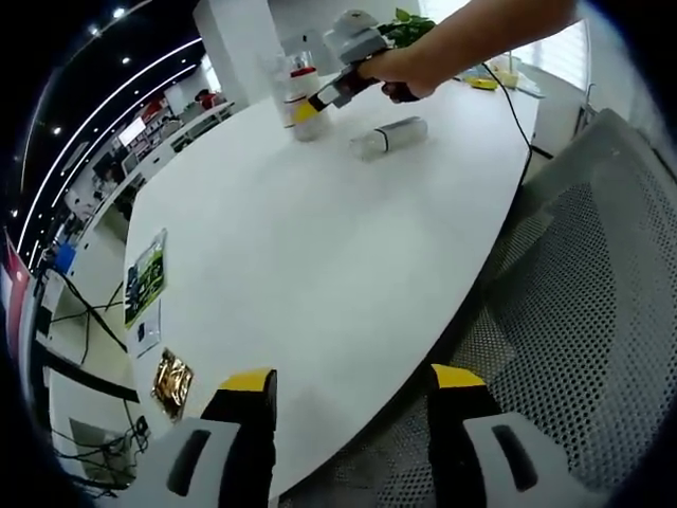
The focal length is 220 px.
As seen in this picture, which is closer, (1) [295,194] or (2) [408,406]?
(2) [408,406]

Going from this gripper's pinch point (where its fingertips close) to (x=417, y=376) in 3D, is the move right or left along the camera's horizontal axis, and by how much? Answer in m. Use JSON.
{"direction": "right", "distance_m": 0.047}

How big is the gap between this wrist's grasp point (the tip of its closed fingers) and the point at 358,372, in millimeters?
21

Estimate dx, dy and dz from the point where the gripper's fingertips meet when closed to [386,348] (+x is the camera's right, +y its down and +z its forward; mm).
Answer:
(27, 3, 15)

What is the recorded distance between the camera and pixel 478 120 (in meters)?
0.311

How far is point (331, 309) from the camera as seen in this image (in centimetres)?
16.2

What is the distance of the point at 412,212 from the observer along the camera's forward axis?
0.658 ft

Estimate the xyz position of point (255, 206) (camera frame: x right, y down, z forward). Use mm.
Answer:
(-118, -77, 257)

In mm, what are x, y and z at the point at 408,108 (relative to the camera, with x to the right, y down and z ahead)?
(125, -335, 370)

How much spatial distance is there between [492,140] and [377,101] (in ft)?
0.999

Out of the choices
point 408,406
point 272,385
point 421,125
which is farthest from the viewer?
point 421,125

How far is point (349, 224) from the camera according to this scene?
0.674ft

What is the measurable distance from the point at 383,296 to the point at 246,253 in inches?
5.70

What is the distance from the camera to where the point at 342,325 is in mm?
154

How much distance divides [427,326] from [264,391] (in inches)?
4.29

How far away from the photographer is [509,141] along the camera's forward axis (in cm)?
25.8

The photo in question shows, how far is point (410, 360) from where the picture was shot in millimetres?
132

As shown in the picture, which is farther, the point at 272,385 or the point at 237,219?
the point at 237,219

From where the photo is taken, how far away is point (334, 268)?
0.597 feet

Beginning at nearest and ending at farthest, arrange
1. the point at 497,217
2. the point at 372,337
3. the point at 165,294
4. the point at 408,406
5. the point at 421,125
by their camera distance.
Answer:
the point at 408,406
the point at 372,337
the point at 497,217
the point at 165,294
the point at 421,125

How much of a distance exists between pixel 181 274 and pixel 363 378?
0.803ft

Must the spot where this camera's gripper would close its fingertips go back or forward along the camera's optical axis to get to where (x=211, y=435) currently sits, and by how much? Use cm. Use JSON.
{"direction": "back", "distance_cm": 7.6}

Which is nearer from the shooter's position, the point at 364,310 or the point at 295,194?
the point at 364,310

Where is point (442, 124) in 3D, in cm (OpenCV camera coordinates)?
(16.4, -25.1, 30.7)

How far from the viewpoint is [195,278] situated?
21.2 centimetres

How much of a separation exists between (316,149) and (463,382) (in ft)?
1.126

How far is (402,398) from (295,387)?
72mm
